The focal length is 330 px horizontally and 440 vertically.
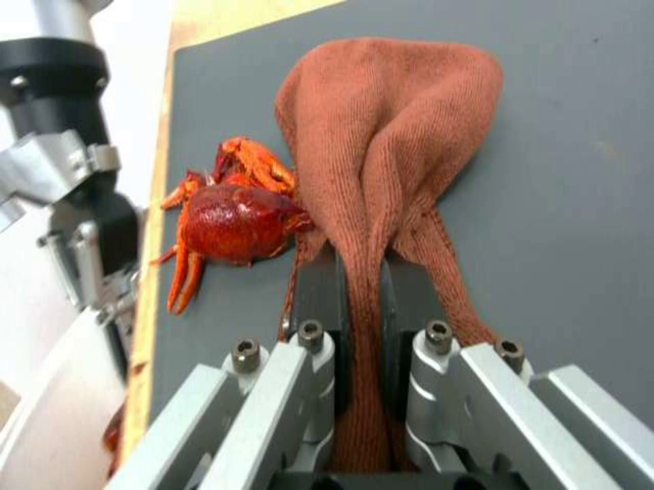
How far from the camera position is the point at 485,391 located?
0.07 metres

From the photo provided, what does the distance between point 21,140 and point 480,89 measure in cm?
25.2

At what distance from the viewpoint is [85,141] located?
217 millimetres

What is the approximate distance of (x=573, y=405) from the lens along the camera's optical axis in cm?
6.6

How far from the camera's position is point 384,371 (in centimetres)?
9.8

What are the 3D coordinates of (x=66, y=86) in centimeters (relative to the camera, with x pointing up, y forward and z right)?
(7.6, 20.9, -16.5)

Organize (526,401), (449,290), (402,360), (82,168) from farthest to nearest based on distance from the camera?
1. (82,168)
2. (449,290)
3. (402,360)
4. (526,401)

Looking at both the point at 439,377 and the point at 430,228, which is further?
the point at 430,228

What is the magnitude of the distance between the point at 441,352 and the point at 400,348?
0.034 ft

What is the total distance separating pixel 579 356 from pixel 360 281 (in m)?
0.09

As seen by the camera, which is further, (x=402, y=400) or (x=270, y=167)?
(x=270, y=167)

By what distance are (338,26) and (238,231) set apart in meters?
0.22

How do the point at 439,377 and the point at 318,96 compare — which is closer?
the point at 439,377

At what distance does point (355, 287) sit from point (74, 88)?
219 mm

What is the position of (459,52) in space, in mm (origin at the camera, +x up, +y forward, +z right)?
(72, 163, 65)

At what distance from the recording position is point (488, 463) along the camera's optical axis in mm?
69

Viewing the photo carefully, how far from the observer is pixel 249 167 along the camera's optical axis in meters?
0.17

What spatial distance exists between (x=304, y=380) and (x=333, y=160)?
0.231ft

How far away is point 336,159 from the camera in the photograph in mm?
125

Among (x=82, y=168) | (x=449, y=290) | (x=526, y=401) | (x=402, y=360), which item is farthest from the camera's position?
(x=82, y=168)

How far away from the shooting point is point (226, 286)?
15.2cm

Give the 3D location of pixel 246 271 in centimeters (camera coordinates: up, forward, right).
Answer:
(-0.9, 15.4, -3.7)

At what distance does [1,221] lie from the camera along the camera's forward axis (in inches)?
7.59
